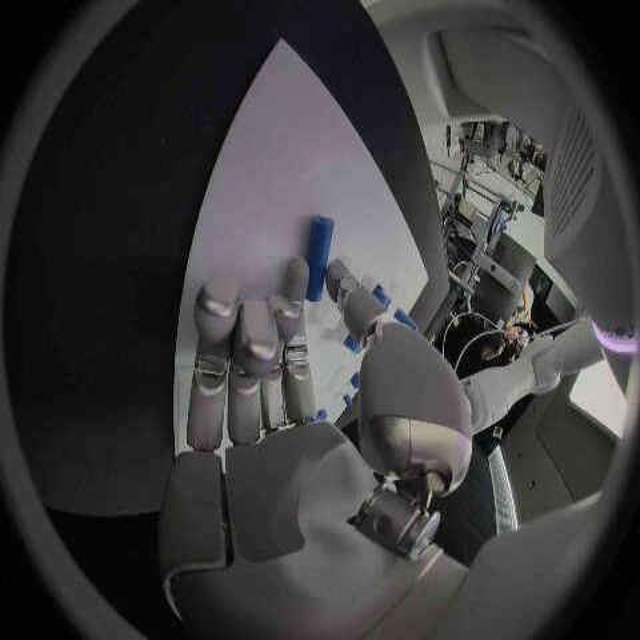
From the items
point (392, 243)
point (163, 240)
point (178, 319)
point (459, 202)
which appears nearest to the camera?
point (163, 240)

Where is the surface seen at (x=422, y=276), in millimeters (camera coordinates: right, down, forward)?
(197, -62, 293)

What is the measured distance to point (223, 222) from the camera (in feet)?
0.268

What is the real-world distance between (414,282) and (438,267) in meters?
0.128

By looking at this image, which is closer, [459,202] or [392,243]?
[392,243]

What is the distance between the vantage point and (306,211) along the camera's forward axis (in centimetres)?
10.7

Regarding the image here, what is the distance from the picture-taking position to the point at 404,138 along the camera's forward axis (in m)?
0.118

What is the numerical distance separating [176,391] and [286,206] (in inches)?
5.40

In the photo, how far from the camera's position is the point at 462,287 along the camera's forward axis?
0.963 metres

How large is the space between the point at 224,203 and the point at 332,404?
0.342m

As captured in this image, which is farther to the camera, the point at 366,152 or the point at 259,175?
the point at 366,152

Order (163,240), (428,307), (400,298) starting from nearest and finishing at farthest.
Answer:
1. (163,240)
2. (400,298)
3. (428,307)

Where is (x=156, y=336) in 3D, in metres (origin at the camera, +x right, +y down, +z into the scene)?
(-0.104, 0.009, 0.089)

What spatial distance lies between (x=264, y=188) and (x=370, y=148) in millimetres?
85

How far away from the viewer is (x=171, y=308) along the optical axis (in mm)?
89

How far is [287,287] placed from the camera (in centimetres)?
12.9

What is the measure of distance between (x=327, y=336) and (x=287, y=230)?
0.115 m

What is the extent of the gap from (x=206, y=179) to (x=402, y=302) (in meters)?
0.294

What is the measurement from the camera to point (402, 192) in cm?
15.2

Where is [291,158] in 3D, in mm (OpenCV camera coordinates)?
(-14, -72, 84)

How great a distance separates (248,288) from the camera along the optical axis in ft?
0.367

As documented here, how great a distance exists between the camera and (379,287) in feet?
0.569

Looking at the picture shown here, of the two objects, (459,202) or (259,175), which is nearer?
(259,175)
